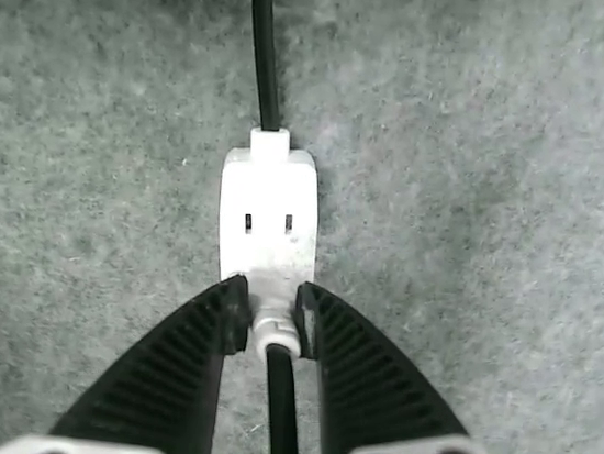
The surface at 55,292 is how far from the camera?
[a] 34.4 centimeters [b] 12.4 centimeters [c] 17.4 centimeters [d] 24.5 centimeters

c

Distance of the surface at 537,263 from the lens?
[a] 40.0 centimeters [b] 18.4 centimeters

b

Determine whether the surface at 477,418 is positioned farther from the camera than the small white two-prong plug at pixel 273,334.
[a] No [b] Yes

b

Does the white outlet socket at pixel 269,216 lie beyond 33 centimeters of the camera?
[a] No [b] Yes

a

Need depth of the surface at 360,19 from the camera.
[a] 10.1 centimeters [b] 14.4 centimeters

b

